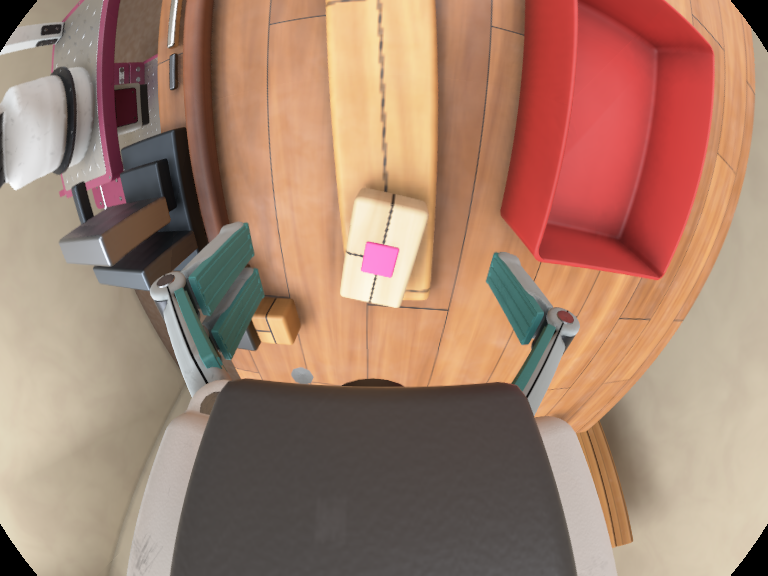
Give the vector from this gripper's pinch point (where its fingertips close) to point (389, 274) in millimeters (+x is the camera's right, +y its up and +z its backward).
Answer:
(10, -1, -101)

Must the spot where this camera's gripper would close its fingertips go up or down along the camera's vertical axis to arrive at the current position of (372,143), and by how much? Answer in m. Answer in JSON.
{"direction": "up", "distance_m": 0.107}

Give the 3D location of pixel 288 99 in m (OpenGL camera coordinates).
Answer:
(-0.088, 0.174, -0.197)

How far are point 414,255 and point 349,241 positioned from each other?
55 mm

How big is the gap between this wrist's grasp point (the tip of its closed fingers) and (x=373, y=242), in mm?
90

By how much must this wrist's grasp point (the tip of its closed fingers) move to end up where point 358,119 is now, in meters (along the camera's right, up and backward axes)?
(-0.015, 0.124, -0.059)

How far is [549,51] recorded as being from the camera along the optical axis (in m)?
0.115

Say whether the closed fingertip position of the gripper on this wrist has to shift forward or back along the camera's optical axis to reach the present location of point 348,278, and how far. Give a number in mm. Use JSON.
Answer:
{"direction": "forward", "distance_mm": 109}

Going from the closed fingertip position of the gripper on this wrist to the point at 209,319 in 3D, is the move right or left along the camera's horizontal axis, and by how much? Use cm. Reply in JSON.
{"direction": "left", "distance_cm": 6.8}

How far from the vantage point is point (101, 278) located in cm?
19.0

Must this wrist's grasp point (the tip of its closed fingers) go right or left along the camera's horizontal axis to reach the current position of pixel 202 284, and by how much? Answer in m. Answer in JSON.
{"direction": "left", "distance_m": 0.059}

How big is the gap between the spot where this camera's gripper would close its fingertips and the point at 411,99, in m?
0.147

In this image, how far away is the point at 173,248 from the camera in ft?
0.727

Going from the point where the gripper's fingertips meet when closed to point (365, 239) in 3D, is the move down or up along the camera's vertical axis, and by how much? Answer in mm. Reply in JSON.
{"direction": "up", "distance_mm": 27}

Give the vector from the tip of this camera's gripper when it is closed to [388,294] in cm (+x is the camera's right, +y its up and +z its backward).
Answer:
(0.9, -1.9, -11.6)

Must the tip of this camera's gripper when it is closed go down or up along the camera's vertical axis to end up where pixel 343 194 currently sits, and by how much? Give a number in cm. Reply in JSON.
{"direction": "up", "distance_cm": 7.1}

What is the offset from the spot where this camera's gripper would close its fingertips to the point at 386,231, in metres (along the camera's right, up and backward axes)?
(0.007, 0.032, -0.080)

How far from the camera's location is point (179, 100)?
0.609 feet

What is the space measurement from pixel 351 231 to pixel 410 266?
5.8cm

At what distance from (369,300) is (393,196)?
9.8 cm
